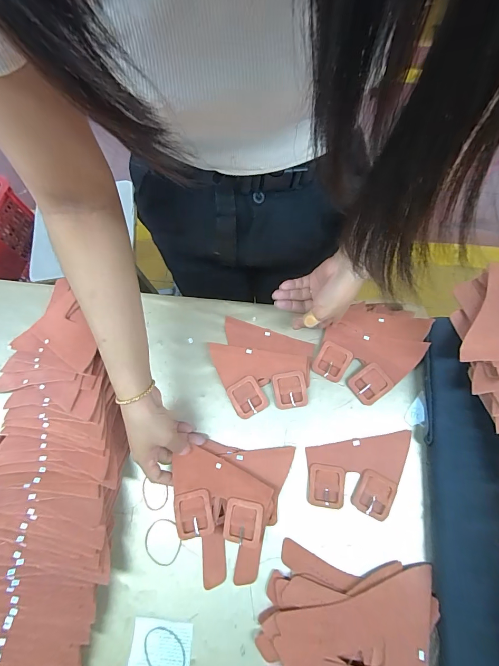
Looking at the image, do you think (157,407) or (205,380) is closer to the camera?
(157,407)

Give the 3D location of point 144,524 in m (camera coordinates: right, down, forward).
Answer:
(-0.139, 0.254, 0.427)

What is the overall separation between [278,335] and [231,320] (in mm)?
79

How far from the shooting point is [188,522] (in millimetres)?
398

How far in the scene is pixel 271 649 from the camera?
1.212 feet

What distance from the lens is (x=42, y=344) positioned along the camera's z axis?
0.49 m

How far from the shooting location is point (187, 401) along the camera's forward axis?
1.577 feet

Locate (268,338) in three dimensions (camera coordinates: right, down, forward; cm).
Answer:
(2.9, 0.8, 50.2)

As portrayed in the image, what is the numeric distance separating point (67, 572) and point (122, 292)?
12.86 inches

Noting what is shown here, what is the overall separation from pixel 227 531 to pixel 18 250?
38.90 inches

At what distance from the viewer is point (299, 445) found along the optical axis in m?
0.45

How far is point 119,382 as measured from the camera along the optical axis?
357 millimetres

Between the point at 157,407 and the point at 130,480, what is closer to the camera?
the point at 157,407

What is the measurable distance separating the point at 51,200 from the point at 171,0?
20.2 cm

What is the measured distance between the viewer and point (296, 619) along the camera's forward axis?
373 mm

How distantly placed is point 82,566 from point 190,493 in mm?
140

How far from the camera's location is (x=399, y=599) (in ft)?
1.25

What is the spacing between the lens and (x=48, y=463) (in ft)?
1.34

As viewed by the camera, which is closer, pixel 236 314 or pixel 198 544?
pixel 198 544

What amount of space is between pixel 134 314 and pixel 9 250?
82.1cm

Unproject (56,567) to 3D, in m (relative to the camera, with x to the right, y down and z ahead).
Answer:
(-0.222, 0.270, 0.370)
